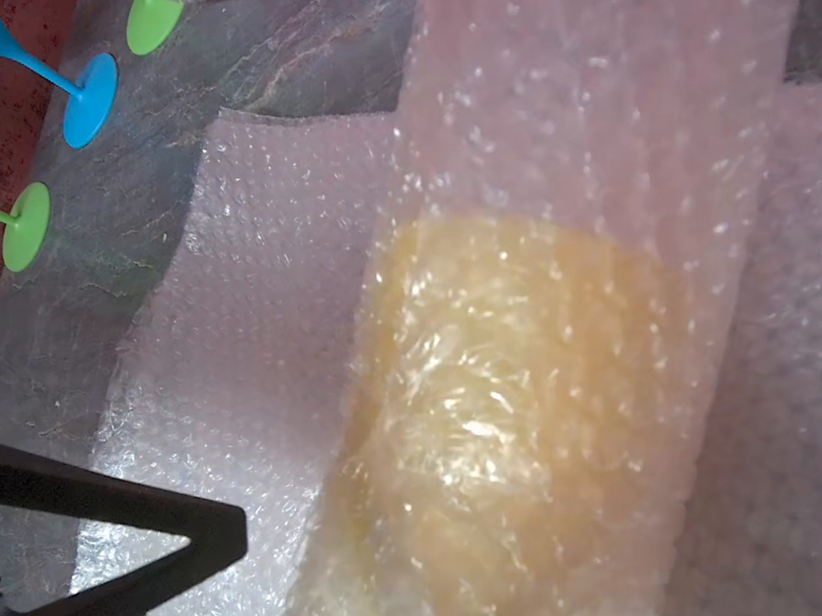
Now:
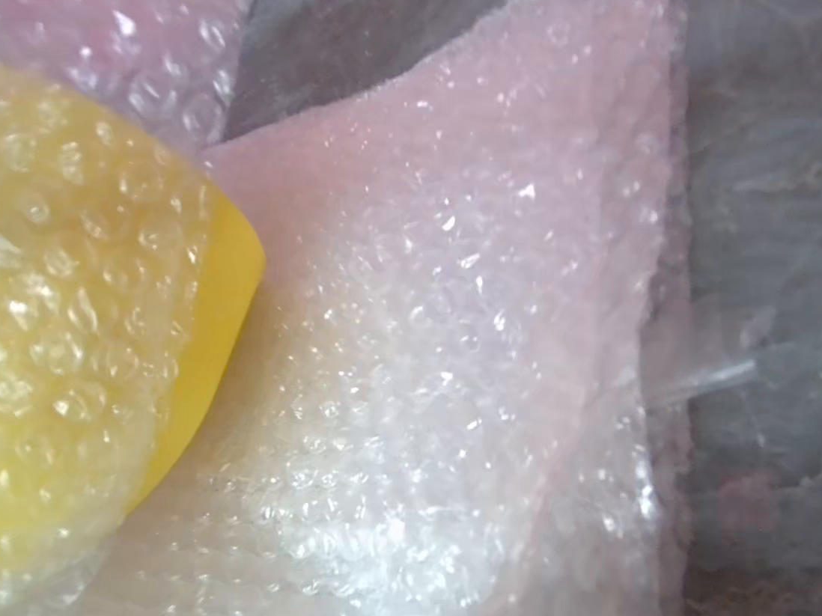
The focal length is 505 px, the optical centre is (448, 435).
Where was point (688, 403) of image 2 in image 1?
out of view
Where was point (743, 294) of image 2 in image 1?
out of view
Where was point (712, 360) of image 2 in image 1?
out of view
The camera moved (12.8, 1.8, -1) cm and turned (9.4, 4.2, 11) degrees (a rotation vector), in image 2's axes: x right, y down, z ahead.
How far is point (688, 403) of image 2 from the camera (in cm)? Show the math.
In image 1: out of view, so can't triangulate
Depth by eye ≈ 12.2 cm
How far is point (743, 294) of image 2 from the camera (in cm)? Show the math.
In image 1: out of view, so can't triangulate
Depth by eye ≈ 12.2 cm
